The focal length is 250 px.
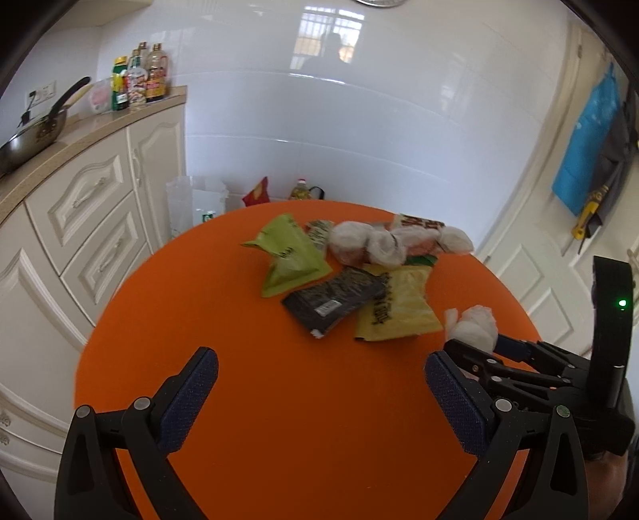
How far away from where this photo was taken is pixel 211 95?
0.794 m

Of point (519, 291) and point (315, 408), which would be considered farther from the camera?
point (519, 291)

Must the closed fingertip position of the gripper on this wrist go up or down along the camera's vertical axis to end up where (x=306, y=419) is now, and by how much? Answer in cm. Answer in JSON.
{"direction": "down", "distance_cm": 10.5}

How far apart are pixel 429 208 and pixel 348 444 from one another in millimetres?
1283

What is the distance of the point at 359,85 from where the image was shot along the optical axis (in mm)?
803

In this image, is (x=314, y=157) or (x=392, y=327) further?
(x=314, y=157)

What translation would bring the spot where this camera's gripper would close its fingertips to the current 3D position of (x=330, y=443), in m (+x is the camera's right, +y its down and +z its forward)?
(0.009, 0.127, 0.075)

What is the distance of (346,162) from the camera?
1065mm

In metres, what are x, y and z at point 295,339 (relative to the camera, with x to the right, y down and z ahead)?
(-0.029, 0.071, 0.277)

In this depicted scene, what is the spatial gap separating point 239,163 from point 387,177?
0.701m

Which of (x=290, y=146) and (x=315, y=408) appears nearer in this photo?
(x=315, y=408)

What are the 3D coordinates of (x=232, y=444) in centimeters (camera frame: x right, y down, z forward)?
(-8.3, 15.6, 18.5)

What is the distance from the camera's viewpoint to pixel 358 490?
0.174 m

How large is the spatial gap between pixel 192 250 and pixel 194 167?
961mm

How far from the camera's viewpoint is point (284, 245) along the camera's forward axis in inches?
12.66

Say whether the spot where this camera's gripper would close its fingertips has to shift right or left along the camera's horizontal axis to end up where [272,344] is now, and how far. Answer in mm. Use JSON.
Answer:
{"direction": "left", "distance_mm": 53}

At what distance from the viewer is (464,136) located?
925mm

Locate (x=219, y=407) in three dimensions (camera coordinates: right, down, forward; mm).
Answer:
(-99, 127, 207)

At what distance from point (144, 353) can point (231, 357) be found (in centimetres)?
10.3

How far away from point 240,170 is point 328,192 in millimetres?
436

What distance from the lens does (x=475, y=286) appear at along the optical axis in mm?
403

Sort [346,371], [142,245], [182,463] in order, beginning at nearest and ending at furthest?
[182,463] < [346,371] < [142,245]

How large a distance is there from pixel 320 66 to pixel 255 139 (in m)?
0.423

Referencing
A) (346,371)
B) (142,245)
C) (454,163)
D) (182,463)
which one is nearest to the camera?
(182,463)

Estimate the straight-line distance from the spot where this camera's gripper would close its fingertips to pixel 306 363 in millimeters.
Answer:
143

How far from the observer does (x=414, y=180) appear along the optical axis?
112.5 cm

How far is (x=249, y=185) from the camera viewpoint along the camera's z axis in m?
1.135
